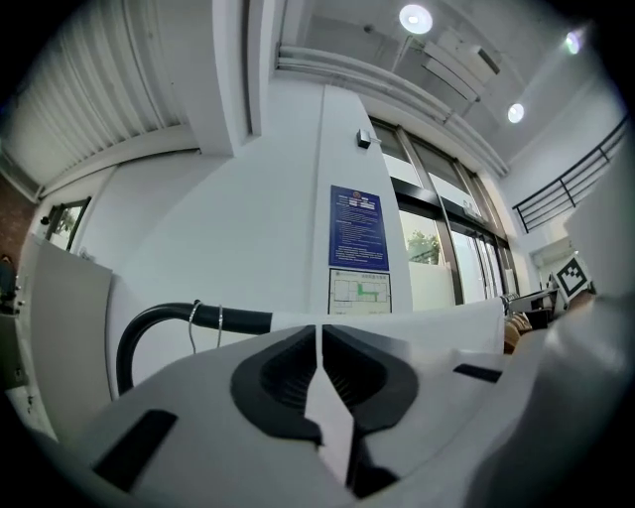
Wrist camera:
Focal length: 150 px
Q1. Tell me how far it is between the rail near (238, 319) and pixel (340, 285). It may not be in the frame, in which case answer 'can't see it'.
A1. ~507mm

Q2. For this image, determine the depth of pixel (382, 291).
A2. ~626mm

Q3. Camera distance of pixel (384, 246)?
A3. ~704mm

